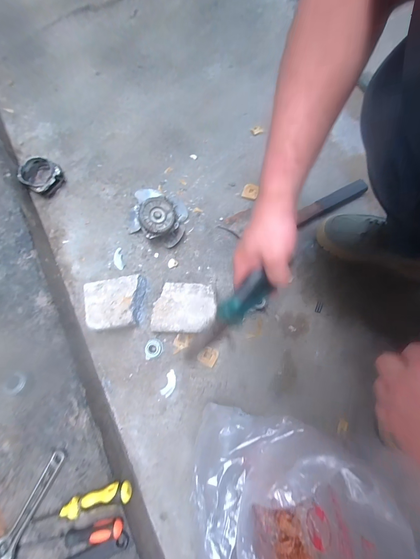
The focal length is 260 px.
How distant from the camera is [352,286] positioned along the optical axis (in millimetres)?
603

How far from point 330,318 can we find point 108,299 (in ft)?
1.637

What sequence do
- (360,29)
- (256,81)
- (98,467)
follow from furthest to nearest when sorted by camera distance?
(256,81), (98,467), (360,29)

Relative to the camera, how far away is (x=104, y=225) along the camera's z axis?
0.661m

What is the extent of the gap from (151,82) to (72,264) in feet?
1.944

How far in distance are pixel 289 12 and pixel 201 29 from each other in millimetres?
296

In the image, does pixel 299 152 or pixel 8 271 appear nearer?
pixel 299 152

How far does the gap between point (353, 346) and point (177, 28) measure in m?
1.050

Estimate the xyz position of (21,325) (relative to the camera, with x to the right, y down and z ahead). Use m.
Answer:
(-0.375, 0.091, 0.513)

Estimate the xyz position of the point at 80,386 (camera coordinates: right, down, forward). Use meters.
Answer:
(-0.247, 0.204, 0.492)

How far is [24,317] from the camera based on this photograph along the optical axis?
51.8cm

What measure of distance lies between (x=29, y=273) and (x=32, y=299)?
0.193 feet

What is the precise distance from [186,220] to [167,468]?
21.89 inches

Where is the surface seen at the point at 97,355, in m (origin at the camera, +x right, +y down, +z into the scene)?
(-0.253, 0.173, 0.581)

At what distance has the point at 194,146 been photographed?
2.338ft

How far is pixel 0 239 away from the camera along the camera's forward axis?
56.3 cm

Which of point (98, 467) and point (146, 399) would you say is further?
point (146, 399)

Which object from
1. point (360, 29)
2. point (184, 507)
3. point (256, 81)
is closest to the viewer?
point (360, 29)

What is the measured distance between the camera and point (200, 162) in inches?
27.81

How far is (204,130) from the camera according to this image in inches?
28.62

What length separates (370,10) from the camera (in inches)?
8.59

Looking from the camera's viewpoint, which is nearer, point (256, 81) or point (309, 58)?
point (309, 58)

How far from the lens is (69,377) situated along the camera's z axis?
0.490 meters
